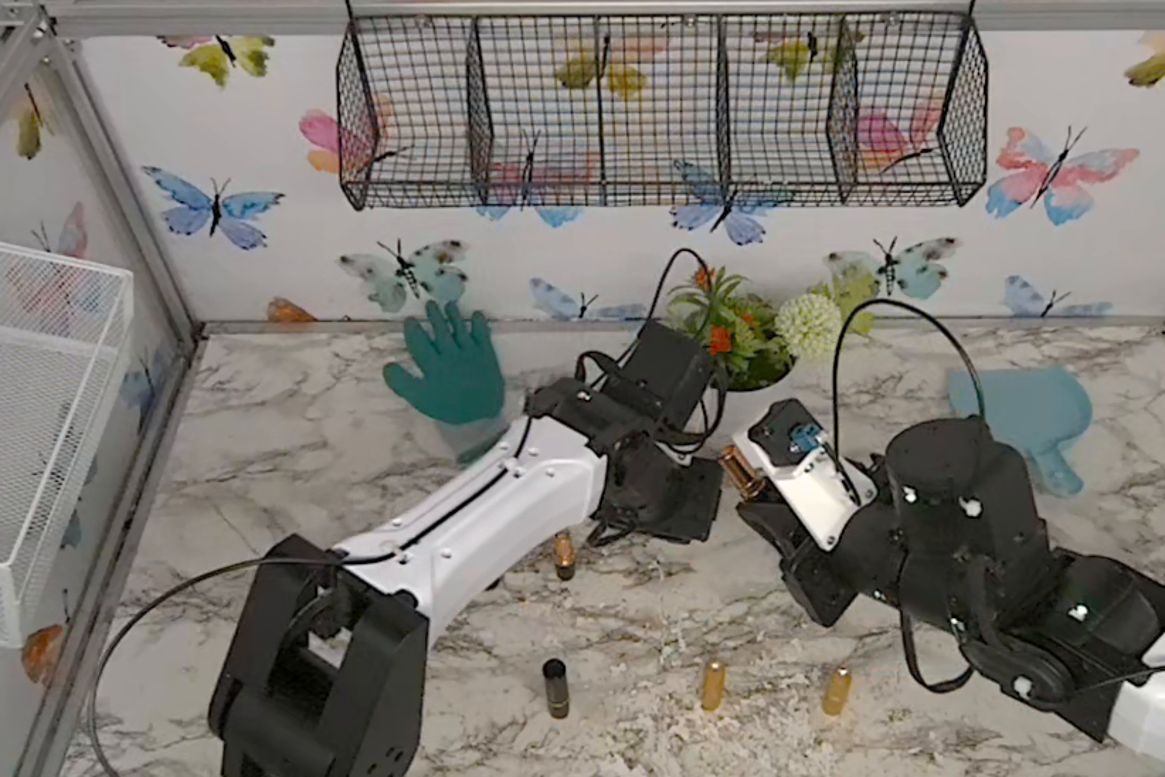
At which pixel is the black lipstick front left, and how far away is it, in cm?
(559, 695), 90.7 cm
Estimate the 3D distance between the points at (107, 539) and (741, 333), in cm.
69.2
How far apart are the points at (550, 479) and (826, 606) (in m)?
0.195
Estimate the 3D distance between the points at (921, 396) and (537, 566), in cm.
46.3
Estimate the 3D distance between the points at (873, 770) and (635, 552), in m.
0.297
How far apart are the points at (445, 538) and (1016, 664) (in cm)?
30.0
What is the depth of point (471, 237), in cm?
118.3
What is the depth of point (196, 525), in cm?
107.7
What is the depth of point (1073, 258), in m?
1.187
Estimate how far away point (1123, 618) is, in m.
0.536
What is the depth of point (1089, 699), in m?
0.529
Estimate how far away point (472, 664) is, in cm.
96.8
